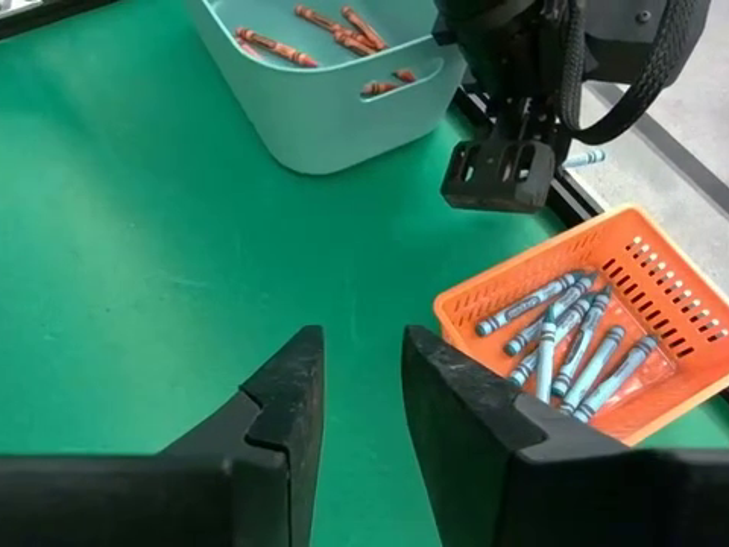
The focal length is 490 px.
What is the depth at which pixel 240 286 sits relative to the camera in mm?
342

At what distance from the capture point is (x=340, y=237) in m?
0.364

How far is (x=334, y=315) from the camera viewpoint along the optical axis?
33.6 cm

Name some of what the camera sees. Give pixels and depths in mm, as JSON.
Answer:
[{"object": "orange basket", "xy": [634, 310], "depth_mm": 343}]

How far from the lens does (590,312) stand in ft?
1.113

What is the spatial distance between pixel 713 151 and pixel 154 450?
1.772 m

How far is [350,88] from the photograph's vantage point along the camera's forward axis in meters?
0.285

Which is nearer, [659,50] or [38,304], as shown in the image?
[659,50]

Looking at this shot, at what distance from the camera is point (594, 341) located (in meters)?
0.333

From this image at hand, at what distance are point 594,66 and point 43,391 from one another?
36.8cm

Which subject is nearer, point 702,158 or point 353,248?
point 353,248

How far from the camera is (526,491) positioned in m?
0.060

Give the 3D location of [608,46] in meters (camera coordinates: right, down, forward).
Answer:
(0.115, -0.108, 0.242)

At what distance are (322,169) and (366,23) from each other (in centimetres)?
19.1

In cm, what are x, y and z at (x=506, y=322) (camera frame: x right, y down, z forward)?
(9.2, 3.2, 33.3)

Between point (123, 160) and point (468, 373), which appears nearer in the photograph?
point (468, 373)

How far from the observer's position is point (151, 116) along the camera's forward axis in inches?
16.09

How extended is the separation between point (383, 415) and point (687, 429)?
186mm
